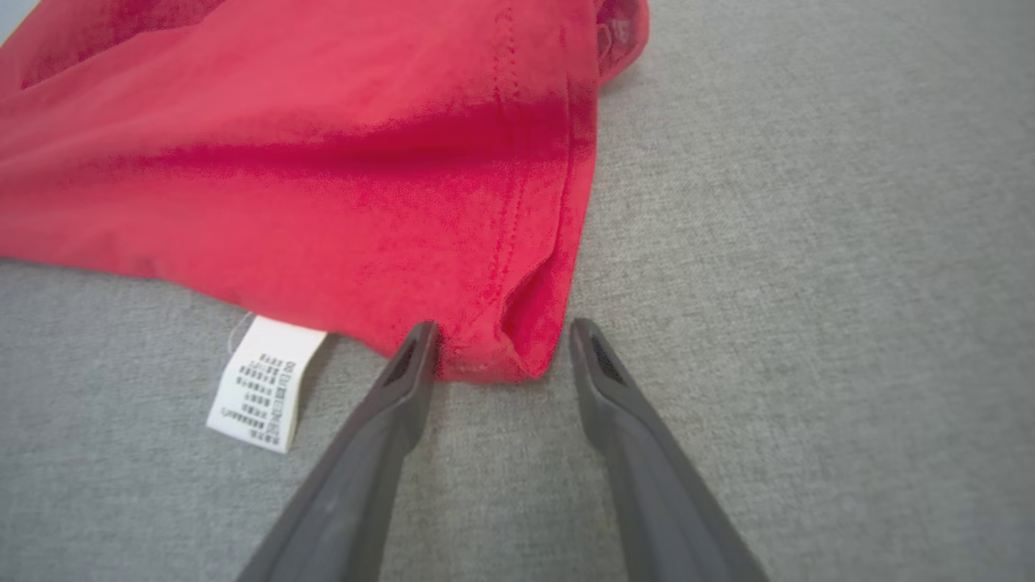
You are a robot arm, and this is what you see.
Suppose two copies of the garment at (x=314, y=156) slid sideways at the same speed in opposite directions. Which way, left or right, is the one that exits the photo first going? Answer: left
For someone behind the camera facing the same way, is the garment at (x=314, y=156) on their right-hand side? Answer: no
